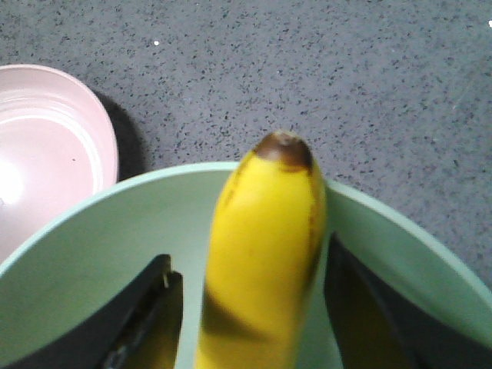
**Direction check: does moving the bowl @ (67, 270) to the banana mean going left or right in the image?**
Right.

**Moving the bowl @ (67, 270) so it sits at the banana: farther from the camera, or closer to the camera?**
Closer.

